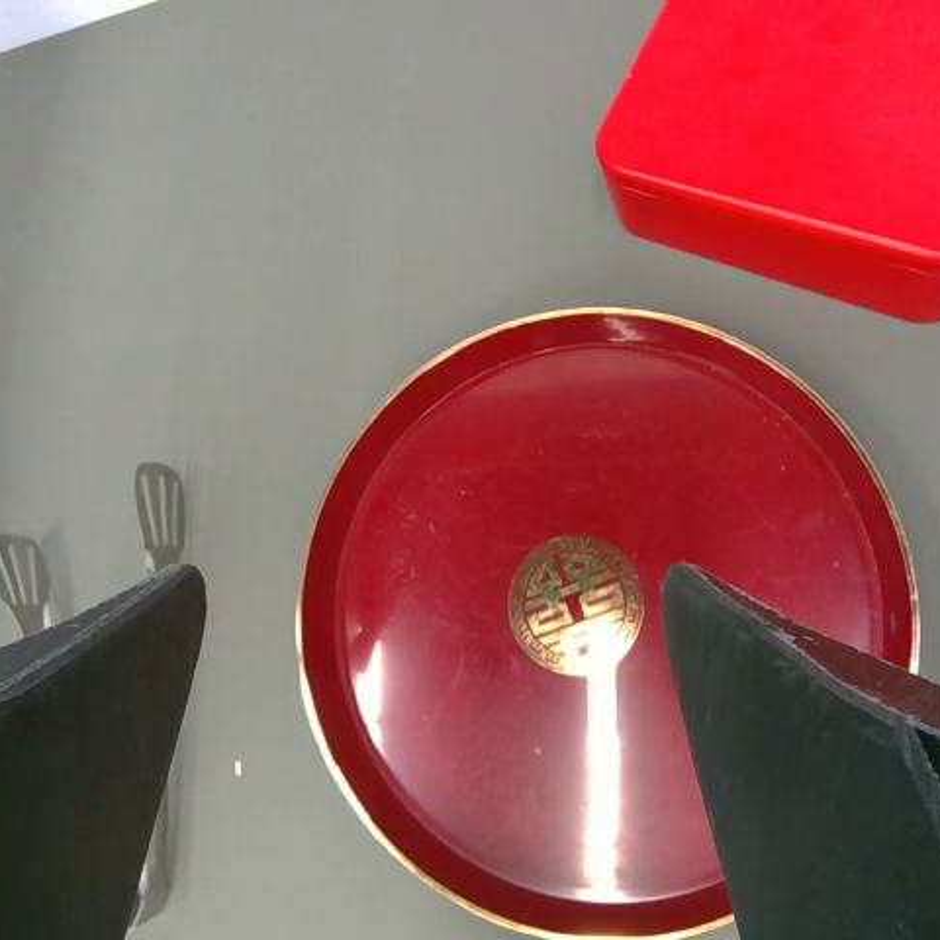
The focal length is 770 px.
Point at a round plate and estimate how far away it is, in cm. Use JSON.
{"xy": [510, 514], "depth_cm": 41.7}
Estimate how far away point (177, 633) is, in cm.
13.2
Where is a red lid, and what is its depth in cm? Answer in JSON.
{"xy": [895, 126], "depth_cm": 31.9}
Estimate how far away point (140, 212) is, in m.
0.586
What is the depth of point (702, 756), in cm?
12.9
